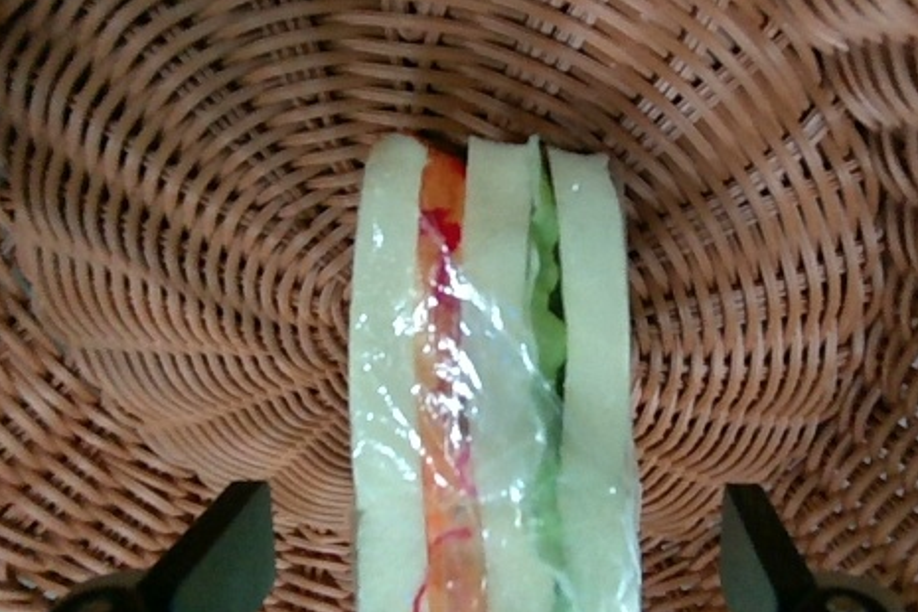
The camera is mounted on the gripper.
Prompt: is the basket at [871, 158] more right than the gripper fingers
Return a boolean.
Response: true

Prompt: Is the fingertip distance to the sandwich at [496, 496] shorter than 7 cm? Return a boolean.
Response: true

